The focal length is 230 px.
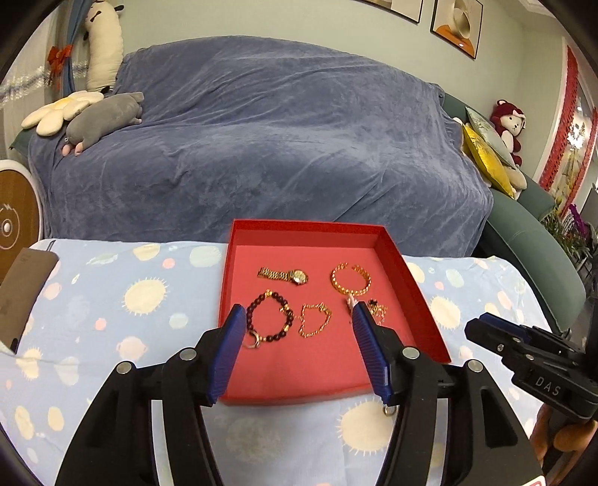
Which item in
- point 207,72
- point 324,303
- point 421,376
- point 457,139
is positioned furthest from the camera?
point 457,139

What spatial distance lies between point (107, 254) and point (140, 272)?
88 mm

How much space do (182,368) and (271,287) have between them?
240 millimetres

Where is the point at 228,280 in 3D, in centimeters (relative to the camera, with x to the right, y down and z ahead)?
(-8.7, 3.5, 27.0)

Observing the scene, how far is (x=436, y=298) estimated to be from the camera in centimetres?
33.2

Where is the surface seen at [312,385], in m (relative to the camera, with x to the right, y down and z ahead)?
(0.013, 0.142, 0.216)

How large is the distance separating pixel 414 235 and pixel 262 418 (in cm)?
86.2

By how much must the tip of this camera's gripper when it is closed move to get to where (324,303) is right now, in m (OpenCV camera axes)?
(0.032, 0.033, 0.169)

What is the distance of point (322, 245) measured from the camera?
1.222 feet

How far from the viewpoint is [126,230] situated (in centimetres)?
69.5

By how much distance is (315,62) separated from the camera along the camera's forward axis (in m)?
0.90

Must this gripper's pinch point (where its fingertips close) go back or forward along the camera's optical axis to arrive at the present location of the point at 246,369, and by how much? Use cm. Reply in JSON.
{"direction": "forward", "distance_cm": 8.8}

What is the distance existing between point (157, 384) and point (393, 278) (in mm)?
332

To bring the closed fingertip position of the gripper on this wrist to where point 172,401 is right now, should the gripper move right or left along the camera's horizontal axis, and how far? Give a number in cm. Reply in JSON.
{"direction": "left", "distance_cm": 3.8}

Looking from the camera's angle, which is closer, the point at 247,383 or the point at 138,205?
the point at 247,383

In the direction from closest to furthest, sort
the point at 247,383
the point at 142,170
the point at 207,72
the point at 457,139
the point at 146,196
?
1. the point at 247,383
2. the point at 142,170
3. the point at 146,196
4. the point at 207,72
5. the point at 457,139

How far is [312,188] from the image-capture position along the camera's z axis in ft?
2.40

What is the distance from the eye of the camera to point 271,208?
0.74m

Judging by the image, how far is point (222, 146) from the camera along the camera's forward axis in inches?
26.25

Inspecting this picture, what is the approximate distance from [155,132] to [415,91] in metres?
1.43

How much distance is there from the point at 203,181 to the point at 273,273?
0.51 meters

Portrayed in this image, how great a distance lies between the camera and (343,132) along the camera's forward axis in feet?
3.02

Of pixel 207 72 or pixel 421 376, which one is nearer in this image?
pixel 421 376

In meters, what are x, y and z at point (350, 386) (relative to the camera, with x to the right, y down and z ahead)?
(0.055, 0.147, 0.220)

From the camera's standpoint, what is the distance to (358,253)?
0.38 metres

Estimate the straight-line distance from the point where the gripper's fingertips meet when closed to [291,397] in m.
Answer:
0.09

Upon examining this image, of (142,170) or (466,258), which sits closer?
(466,258)
